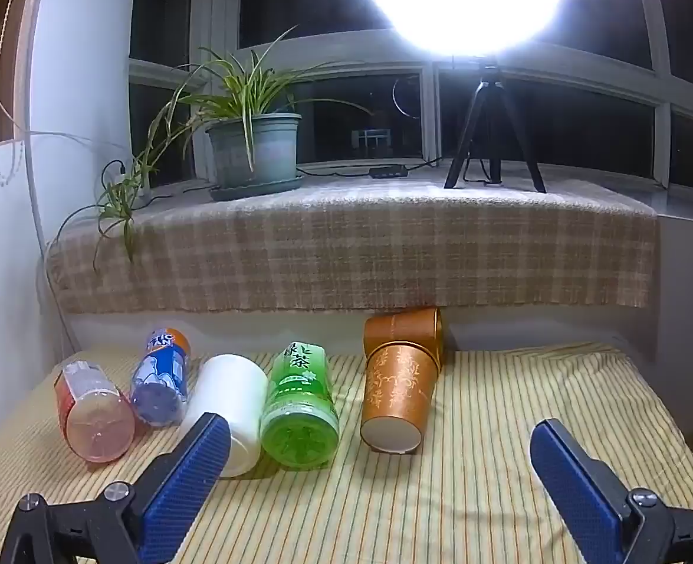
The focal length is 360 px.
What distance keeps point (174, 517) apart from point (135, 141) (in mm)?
942

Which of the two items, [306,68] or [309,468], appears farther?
[306,68]

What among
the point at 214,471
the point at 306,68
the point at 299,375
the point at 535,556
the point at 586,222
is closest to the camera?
the point at 214,471

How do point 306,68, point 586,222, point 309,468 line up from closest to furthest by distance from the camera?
point 309,468 → point 586,222 → point 306,68

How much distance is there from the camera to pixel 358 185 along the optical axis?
0.513 meters

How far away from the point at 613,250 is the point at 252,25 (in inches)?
50.00

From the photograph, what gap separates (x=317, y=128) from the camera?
1.147 meters

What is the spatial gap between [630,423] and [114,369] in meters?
0.666

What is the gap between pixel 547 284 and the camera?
0.386m

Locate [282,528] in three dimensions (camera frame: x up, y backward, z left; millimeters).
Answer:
(-183, -225, 52)

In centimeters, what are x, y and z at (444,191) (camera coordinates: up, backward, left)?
(10.8, -40.7, -11.4)

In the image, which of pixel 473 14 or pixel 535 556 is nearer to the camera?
pixel 535 556

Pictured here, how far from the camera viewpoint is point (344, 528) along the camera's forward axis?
22.3 cm

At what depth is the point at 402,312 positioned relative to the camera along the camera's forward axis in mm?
419

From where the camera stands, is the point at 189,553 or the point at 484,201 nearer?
the point at 189,553

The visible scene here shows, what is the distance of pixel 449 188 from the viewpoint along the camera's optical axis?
16.75 inches

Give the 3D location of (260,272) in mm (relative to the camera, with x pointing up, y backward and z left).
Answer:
(12, -436, 106)

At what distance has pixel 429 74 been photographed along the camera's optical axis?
0.982 m

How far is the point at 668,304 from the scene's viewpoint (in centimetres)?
36.7

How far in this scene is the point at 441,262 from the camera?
1.305 feet

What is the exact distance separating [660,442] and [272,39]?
1394 millimetres

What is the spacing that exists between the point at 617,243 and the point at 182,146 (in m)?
1.212

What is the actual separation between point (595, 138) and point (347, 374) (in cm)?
119.6
